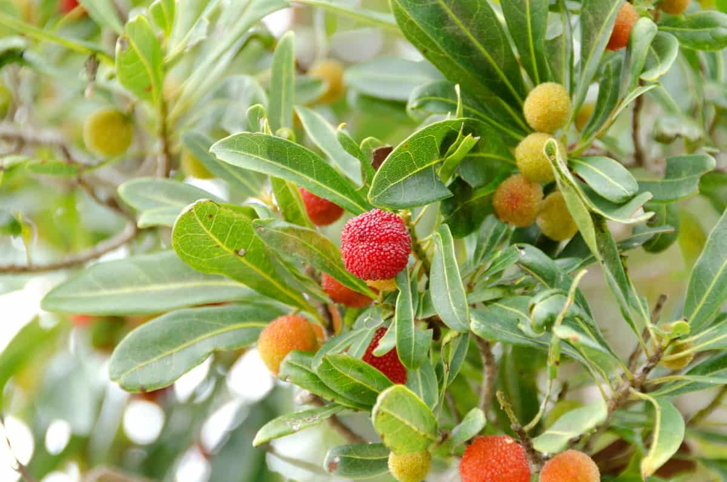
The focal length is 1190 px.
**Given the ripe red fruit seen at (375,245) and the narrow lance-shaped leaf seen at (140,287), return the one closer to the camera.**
Comparing how far the ripe red fruit seen at (375,245) and the narrow lance-shaped leaf seen at (140,287) are from the camera, the nearer is the ripe red fruit.

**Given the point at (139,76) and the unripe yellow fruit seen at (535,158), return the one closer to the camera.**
Comparing how far the point at (139,76) and the unripe yellow fruit seen at (535,158) are from the camera, the nearer is the unripe yellow fruit seen at (535,158).

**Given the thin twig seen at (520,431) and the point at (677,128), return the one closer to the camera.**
Comparing how far the thin twig seen at (520,431) and the point at (677,128) are from the camera, the nearer is the thin twig seen at (520,431).

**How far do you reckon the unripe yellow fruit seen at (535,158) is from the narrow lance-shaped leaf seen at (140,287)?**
Between the unripe yellow fruit seen at (535,158) and the narrow lance-shaped leaf seen at (140,287), the distance is 12 centimetres.

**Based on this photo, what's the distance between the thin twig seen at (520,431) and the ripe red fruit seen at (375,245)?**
The actual distance between the thin twig seen at (520,431) and the ripe red fruit seen at (375,245) is close to 6 centimetres.

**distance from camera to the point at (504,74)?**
The range from the camera to the point at (504,74) is 32 centimetres.

